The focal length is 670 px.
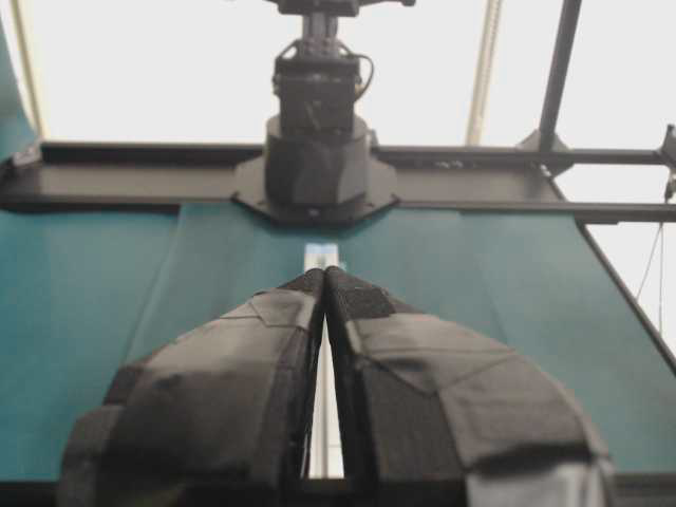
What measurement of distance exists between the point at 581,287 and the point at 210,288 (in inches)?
13.57

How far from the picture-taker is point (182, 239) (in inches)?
26.83

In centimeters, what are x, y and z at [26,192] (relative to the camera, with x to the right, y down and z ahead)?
(-35.0, -6.6, 78.6)

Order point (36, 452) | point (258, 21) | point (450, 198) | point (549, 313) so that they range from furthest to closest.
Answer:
point (258, 21)
point (450, 198)
point (549, 313)
point (36, 452)

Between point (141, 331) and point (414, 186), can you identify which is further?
point (414, 186)

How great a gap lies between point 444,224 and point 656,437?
1.074 feet

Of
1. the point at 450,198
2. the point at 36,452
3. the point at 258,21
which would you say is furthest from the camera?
the point at 258,21

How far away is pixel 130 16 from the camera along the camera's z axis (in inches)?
43.73

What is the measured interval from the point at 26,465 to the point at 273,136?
0.386m

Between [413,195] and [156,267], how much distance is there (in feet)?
1.053

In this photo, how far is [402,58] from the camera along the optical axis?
3.838 ft

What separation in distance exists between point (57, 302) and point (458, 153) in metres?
0.543

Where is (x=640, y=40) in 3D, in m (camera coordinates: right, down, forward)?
(0.550, -0.364, 1.166)

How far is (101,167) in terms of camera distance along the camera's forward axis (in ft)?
2.815

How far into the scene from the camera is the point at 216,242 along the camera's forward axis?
2.225ft

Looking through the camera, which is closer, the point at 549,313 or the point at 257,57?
the point at 549,313

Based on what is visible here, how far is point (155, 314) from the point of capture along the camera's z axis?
0.567 meters

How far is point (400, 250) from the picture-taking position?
67.5 cm

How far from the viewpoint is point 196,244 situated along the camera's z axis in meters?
0.673

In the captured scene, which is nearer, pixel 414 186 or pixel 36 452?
pixel 36 452

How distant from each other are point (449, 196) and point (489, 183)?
0.242 feet

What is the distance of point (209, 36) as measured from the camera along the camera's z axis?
1.120m

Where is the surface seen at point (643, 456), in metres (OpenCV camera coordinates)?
(0.212, 0.139, 0.446)
